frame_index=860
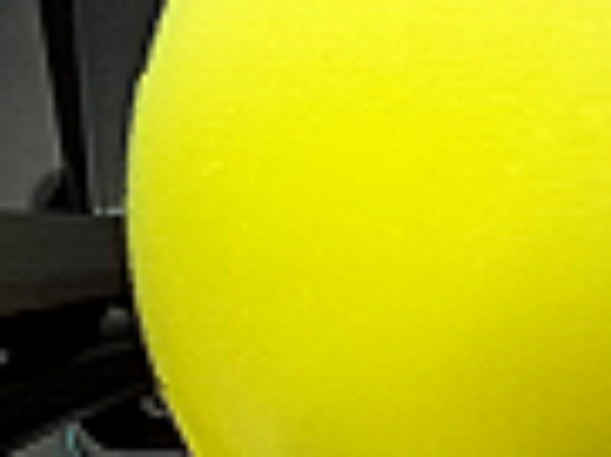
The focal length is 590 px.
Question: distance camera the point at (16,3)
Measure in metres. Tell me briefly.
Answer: Around 0.480m.

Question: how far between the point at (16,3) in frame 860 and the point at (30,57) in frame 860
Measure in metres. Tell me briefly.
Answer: Straight line: 0.049m.

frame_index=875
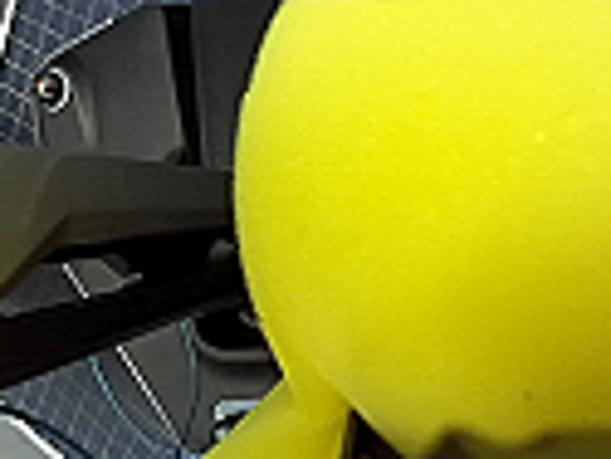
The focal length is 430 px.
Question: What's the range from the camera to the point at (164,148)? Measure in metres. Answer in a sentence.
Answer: I'd say 0.484m.

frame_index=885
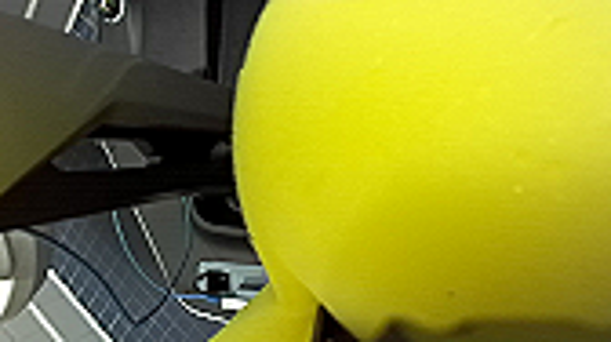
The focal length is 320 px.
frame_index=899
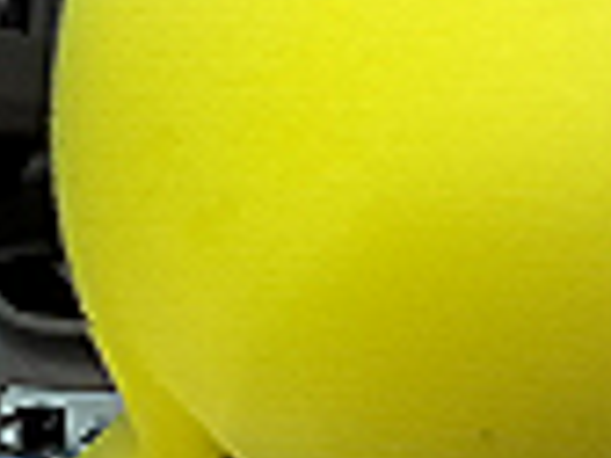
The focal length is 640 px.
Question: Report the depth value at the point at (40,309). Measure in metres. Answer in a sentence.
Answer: The camera is 0.408m from the point at (40,309).

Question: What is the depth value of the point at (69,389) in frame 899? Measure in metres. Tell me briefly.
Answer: Maybe 0.427m.

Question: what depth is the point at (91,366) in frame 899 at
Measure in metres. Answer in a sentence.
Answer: The point at (91,366) in frame 899 sits about 0.424m away.

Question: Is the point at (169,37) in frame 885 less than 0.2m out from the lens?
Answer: No.

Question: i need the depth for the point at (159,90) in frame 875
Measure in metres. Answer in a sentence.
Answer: The depth is 0.490m.

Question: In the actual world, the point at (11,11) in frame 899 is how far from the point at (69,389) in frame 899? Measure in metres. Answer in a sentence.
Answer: The distance is about 0.276m.

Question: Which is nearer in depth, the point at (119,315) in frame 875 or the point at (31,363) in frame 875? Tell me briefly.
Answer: the point at (31,363) in frame 875

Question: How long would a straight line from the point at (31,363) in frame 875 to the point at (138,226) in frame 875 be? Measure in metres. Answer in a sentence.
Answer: They're about 0.058m apart.

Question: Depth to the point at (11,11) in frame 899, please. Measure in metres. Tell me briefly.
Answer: Somewhere near 0.425m.

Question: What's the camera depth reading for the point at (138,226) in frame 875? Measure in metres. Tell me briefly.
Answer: 0.170m or so.

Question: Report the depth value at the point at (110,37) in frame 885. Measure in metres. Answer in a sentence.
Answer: It's 0.509m away.

